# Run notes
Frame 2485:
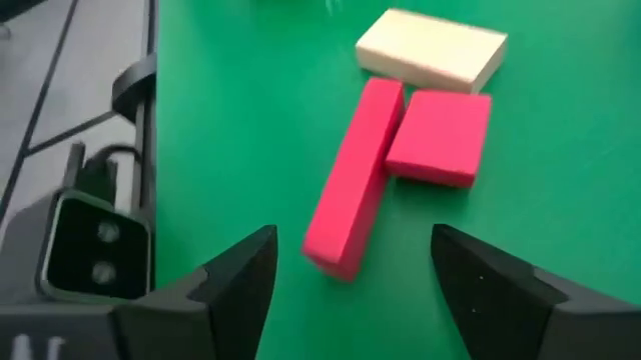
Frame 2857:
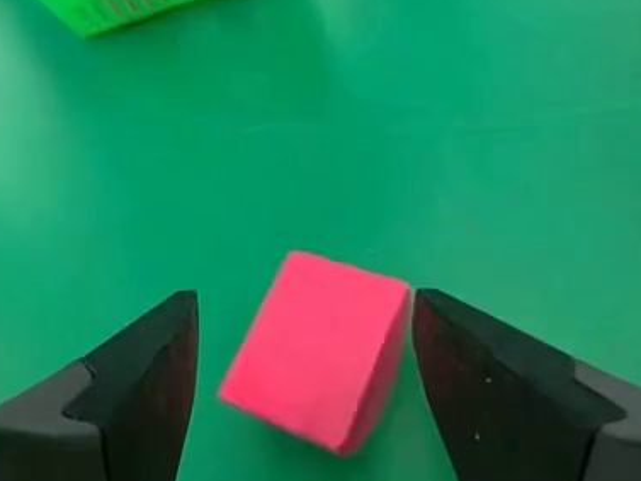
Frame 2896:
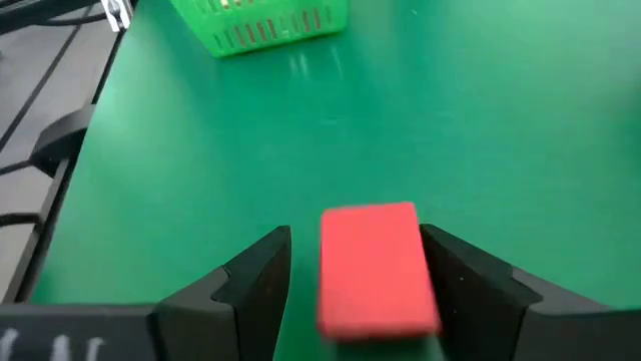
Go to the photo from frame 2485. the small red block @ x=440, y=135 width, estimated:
3.0 centimetres
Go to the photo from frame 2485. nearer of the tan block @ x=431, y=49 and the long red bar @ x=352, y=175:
the long red bar
